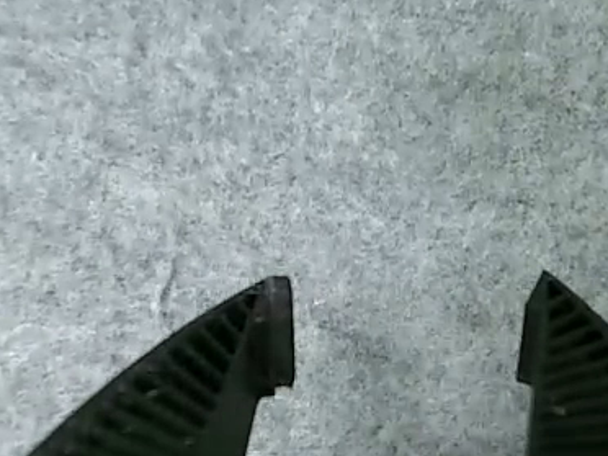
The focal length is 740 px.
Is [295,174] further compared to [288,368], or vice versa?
[295,174]

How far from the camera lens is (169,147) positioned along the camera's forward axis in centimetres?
16.9

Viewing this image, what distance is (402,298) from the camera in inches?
7.16

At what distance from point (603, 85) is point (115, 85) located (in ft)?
0.367

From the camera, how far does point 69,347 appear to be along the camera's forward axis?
0.594 ft

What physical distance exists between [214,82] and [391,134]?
0.138ft

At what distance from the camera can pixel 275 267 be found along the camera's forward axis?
17.8cm

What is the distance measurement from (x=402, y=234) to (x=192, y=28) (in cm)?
6.8

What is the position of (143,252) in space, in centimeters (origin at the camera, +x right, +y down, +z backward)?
(-3.8, 0.6, -17.5)

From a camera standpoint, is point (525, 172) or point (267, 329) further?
point (525, 172)

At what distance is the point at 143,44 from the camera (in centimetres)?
16.2

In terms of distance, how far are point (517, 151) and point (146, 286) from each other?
93mm

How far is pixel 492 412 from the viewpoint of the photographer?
19.2 cm

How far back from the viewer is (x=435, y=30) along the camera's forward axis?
16.5 centimetres

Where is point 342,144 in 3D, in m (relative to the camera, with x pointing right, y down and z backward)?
(0.009, -0.019, -0.171)

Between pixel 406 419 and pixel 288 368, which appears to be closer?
pixel 288 368

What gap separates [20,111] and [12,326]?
0.167 feet

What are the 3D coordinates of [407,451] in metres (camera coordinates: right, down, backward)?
(0.027, 0.057, -0.194)

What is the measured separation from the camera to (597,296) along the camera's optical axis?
18.5 centimetres

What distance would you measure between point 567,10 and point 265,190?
80mm

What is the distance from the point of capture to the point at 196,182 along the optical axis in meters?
0.171
